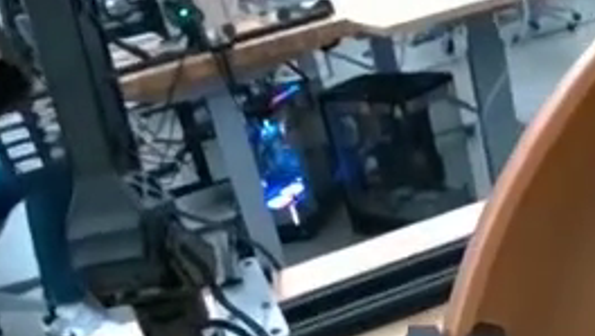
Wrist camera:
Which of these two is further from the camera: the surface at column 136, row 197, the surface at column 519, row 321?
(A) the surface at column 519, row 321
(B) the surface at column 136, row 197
(B)
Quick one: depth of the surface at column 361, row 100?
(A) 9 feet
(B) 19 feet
(A)
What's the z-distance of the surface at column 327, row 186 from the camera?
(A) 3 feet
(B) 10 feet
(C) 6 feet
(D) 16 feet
(B)
